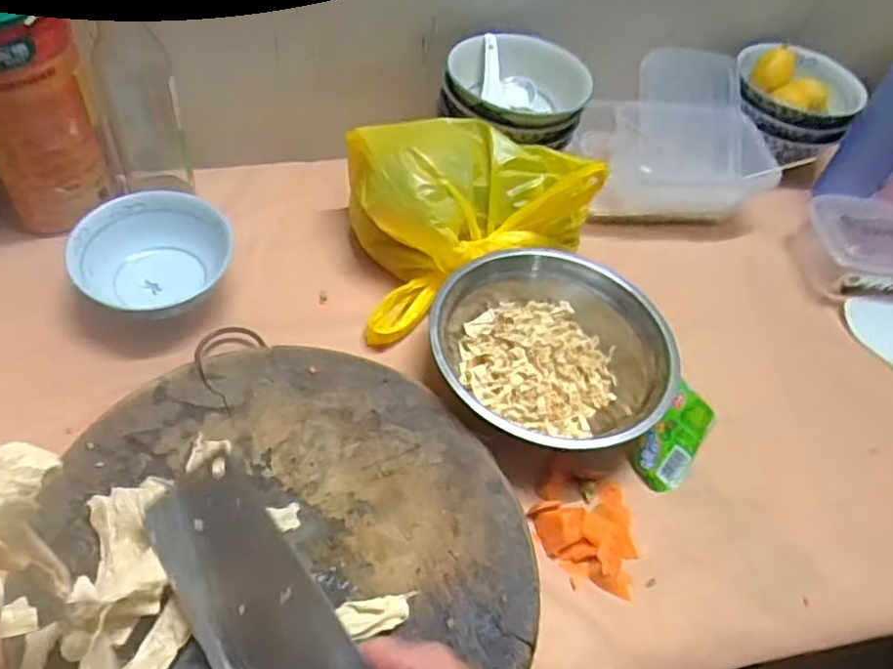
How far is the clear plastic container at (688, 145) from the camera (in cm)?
74.3
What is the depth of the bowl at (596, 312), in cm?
59.0
